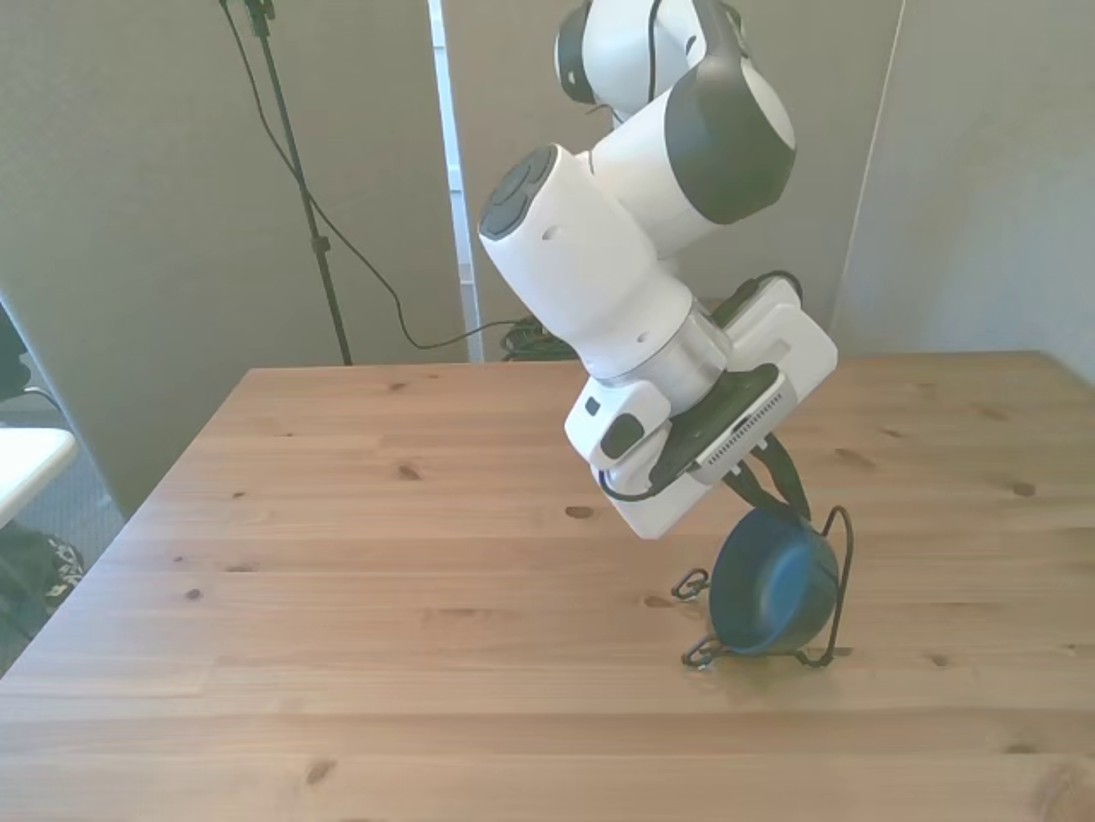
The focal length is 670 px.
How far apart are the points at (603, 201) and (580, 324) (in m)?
0.07
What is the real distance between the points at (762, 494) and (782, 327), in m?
0.13
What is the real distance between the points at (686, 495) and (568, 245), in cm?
21.1
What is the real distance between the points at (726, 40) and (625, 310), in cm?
21.1
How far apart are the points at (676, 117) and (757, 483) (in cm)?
27.1
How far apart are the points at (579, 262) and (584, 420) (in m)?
0.12
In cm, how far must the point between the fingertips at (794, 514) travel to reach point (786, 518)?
2.0
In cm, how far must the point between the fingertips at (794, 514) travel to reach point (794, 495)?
2.8
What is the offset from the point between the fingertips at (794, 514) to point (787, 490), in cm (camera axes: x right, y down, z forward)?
-1.4, -2.2, -2.4
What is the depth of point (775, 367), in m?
0.48
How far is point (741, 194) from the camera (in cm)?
41.5
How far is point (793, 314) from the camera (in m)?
0.47
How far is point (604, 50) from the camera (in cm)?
58.2
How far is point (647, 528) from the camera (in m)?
0.50
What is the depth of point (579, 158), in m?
0.46
